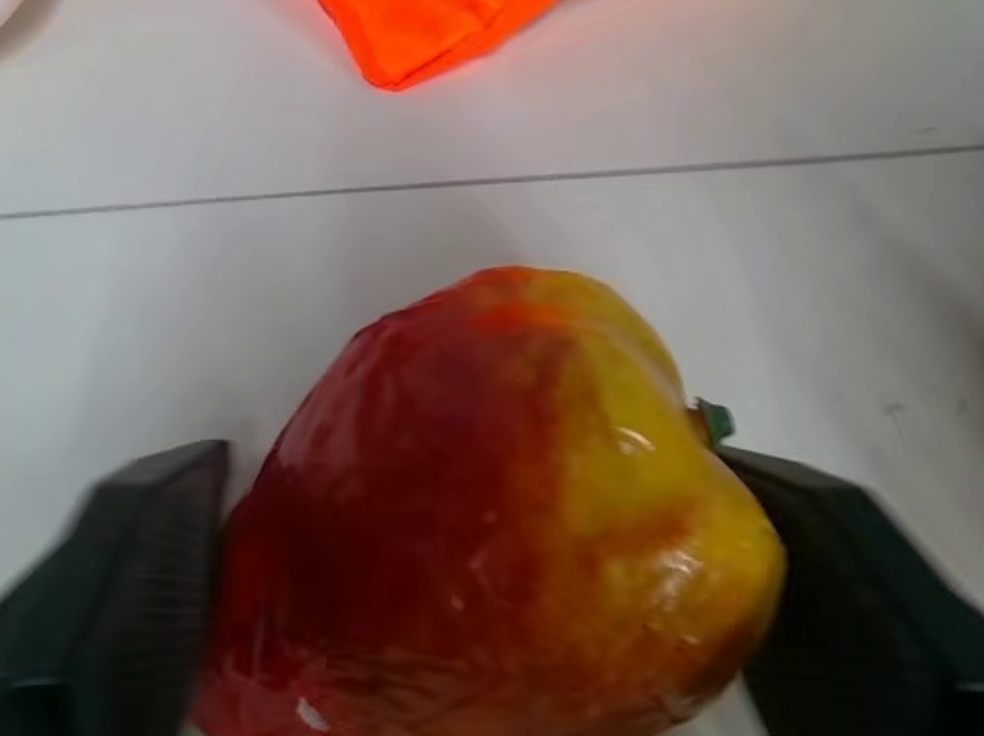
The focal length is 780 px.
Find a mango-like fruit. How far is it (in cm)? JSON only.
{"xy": [499, 562], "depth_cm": 6.7}
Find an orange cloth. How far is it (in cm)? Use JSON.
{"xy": [421, 6], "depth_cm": 16.4}
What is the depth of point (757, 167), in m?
0.168
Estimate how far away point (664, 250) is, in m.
0.152
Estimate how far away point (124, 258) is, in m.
0.143
